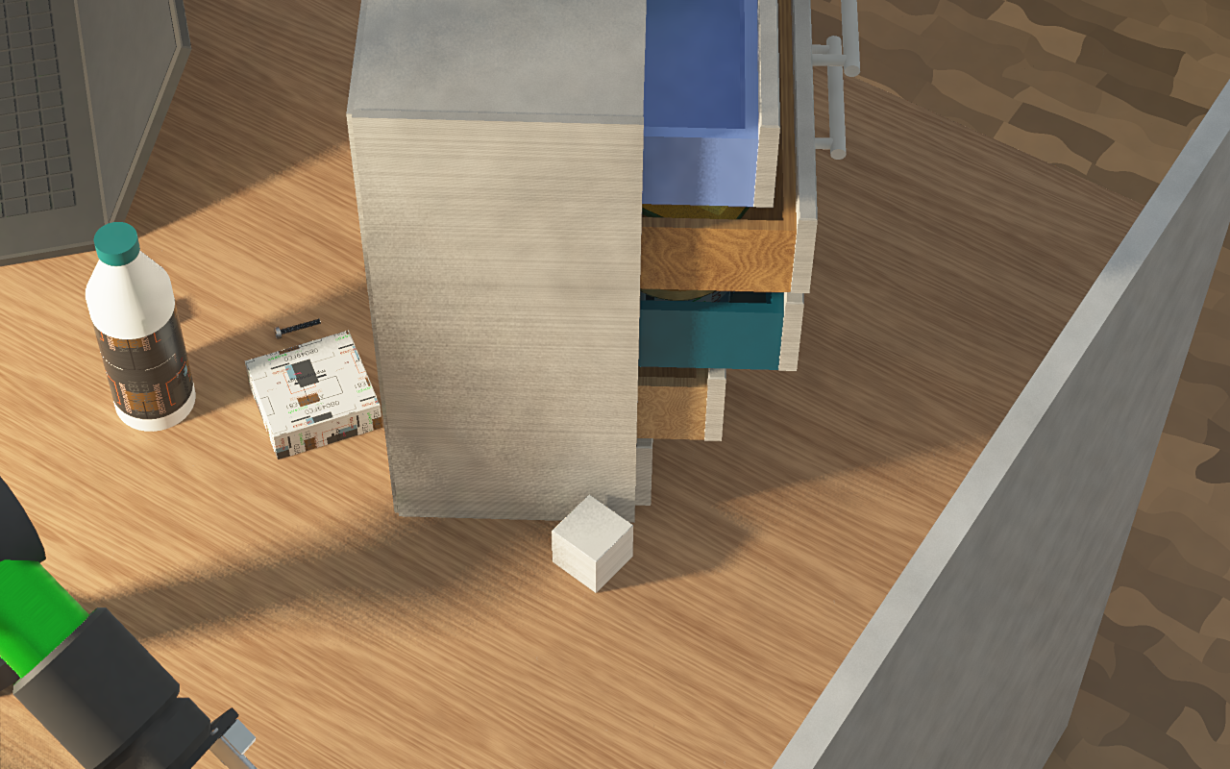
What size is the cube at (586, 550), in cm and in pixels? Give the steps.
Real size ≈ 5.5 cm
Opposite edges: (570, 574), (614, 512)
Apparent size = sqrt((614 - 570)^2 + (574 - 512)^2) = 76 px
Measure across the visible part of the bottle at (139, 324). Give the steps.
Real size ≈ 6.0 cm
Opposite edges: (96, 336), (178, 315)
Apparent size = sqrt((178 - 96)^2 + (336 - 315)^2) = 85 px
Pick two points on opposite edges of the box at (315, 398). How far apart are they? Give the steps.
Real size ≈ 8.1 cm
Opposite edges: (299, 345), (329, 443)
Apparent size = sqrt((329 - 299)^2 + (443 - 345)^2) = 102 px
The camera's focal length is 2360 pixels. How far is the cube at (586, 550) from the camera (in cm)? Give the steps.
Depth = focal length * real size / apparent size = 2360 * 5.5 / 76 = 170.8 cm
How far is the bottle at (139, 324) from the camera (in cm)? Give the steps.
Depth = focal length * real size / apparent size = 2360 * 6.0 / 85 = 166.6 cm
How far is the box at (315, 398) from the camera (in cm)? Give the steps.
Depth = focal length * real size / apparent size = 2360 * 8.1 / 102 = 187.4 cm
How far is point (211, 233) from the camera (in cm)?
189.3
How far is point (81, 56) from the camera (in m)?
1.996
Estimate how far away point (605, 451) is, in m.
1.657
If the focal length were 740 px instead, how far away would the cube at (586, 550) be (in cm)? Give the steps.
Depth = focal length * real size / apparent size = 740 * 5.5 / 76 = 53.6 cm
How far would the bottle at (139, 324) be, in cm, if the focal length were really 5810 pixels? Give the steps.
Depth = focal length * real size / apparent size = 5810 * 6.0 / 85 = 410.1 cm
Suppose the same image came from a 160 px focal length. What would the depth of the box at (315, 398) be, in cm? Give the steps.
Depth = focal length * real size / apparent size = 160 * 8.1 / 102 = 12.7 cm
